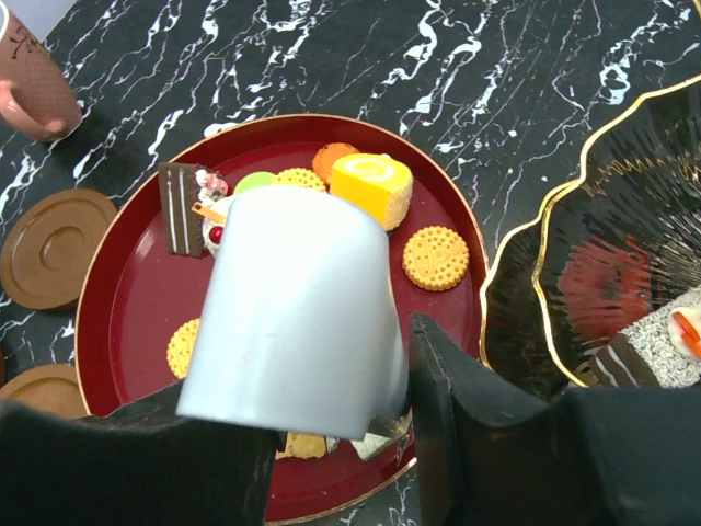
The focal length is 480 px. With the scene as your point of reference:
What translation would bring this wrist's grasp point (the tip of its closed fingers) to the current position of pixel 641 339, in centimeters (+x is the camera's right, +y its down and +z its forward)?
(10.1, 0.7, 0.9)

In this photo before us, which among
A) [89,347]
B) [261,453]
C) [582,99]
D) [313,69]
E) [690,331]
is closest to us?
[261,453]

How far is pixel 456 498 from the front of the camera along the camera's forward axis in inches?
2.57

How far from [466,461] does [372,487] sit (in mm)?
250

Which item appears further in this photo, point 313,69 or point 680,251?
point 313,69

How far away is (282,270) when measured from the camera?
0.08m

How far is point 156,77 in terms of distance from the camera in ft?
1.57

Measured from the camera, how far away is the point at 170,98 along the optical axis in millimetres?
463

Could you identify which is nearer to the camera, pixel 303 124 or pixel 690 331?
pixel 690 331

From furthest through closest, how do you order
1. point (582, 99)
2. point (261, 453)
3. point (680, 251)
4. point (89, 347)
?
point (582, 99) > point (89, 347) > point (680, 251) > point (261, 453)

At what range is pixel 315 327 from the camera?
8.2 cm

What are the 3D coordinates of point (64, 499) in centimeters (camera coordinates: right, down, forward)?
(-2.5, 2.0, 4.2)

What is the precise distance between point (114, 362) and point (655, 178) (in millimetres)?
371

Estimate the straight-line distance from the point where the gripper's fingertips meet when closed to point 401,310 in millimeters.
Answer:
194

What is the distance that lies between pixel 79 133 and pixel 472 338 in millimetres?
413

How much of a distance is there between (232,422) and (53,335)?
1.261ft

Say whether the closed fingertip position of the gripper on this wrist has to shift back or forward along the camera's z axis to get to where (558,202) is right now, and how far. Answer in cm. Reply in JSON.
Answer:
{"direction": "forward", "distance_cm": 5.7}

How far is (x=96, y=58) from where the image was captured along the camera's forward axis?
0.50 m

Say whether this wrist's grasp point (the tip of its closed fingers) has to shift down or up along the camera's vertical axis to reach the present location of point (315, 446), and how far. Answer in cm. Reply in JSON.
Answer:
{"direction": "down", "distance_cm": 9.8}

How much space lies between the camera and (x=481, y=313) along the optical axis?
0.30m

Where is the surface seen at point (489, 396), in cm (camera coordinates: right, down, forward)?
(2.4, 2.3, 7.9)

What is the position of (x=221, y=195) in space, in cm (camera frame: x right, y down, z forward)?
(-10.2, -5.4, 38.4)

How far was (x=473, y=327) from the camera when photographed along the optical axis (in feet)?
1.06

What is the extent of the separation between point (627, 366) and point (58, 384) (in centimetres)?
37.6

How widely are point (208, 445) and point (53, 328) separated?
38.9 cm

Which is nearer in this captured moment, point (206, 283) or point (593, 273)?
point (593, 273)

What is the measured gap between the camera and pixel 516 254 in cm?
31.3
